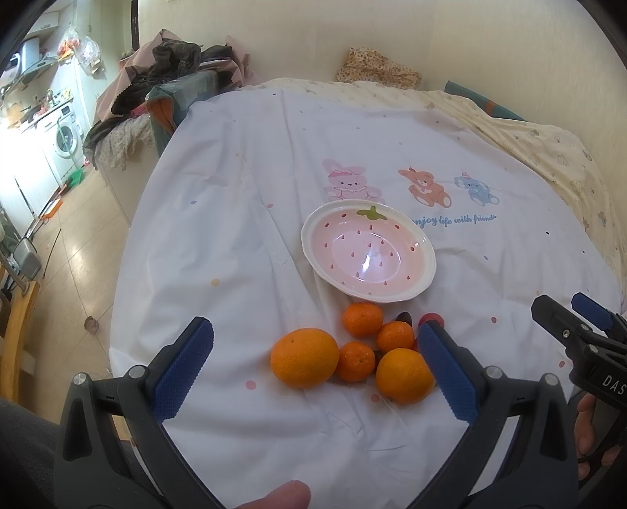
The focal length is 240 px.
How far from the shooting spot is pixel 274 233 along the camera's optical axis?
0.341 meters

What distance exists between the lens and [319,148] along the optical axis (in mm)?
522

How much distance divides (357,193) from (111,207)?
1.455 metres

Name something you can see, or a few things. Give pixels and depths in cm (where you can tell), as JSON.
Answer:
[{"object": "floral cushion", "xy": [376, 68], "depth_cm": 124.8}, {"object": "washing machine", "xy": [65, 137]}, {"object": "pink strawberry-pattern bowl", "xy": [368, 252], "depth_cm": 35.4}, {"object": "white printed sheet", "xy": [243, 234], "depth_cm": 32.4}]

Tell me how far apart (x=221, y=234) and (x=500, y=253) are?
476 millimetres

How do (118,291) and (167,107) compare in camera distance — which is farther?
(167,107)

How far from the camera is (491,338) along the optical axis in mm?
243

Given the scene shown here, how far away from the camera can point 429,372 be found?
0.620 feet

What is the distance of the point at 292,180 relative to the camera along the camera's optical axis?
0.433 meters

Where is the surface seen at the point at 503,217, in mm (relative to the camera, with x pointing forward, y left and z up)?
(421, -428, 75)

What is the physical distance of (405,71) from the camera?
1.295 meters

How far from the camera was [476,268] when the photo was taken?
0.330 meters

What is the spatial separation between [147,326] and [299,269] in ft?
0.668

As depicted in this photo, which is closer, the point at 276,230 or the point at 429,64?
the point at 276,230

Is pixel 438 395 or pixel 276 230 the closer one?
pixel 438 395

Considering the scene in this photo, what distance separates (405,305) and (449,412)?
15.1 cm

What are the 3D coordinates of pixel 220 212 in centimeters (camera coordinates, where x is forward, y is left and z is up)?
(35.3, 14.6, 6.0)

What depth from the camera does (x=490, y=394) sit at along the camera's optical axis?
0.163ft
